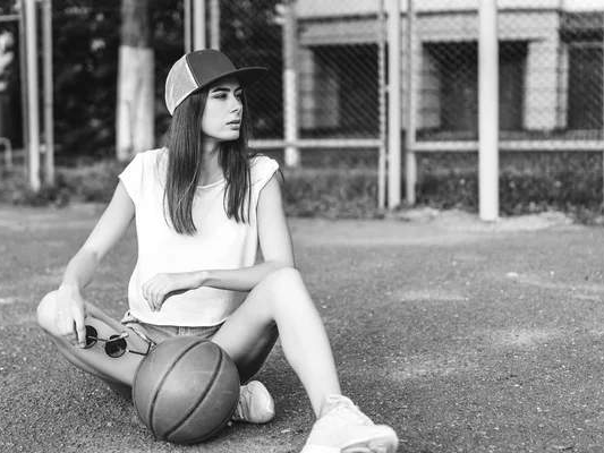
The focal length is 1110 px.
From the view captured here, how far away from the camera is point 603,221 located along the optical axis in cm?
935

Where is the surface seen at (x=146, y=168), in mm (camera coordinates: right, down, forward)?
(-609, -229, 4353)

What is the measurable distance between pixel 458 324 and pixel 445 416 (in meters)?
1.63

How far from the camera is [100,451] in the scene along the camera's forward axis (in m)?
3.90

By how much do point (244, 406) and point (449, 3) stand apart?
1117 centimetres

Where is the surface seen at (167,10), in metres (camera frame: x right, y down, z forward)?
(-1.89, -3.02, 15.54)

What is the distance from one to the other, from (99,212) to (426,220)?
3.40 metres

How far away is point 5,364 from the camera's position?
517cm

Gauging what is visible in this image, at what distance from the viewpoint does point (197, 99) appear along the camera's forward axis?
4182 millimetres

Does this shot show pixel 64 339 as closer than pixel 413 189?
Yes

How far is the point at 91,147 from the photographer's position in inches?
668

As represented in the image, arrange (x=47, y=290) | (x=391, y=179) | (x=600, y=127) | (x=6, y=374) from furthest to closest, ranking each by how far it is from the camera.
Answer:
1. (x=600, y=127)
2. (x=391, y=179)
3. (x=47, y=290)
4. (x=6, y=374)

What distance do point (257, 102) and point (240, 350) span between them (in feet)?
34.1

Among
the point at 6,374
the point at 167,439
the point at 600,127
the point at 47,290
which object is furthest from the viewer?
the point at 600,127

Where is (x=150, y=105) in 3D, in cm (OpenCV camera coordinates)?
(-178, -142, 1305)

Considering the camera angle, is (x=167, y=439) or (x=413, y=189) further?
(x=413, y=189)

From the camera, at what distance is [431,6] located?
14.4 metres

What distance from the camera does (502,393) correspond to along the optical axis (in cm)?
448

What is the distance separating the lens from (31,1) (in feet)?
40.2

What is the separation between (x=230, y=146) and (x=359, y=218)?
6058 millimetres

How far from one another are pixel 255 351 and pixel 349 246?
461cm

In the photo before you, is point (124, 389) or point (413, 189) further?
point (413, 189)

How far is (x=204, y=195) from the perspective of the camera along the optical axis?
169 inches
